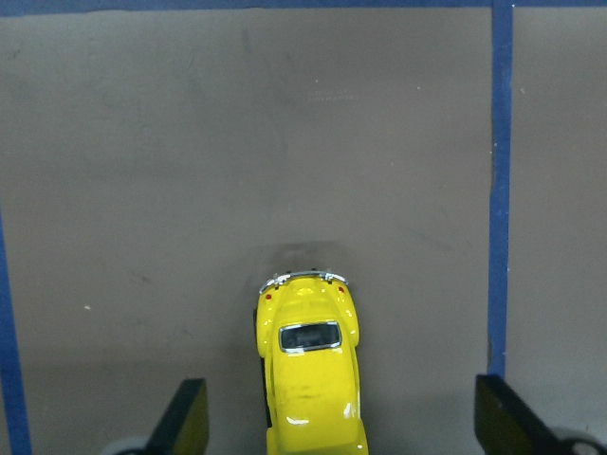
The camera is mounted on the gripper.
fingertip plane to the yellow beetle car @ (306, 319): 25 millimeters.
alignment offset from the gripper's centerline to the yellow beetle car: Left 11 millimeters / up 17 millimeters.
